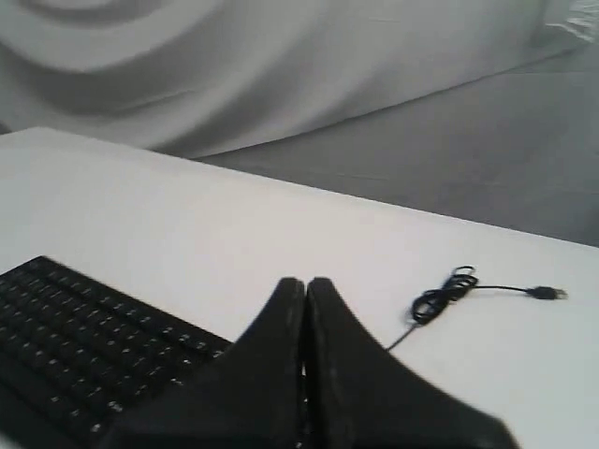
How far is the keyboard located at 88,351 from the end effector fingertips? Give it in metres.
0.330 m.
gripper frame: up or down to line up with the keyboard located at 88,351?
Down.
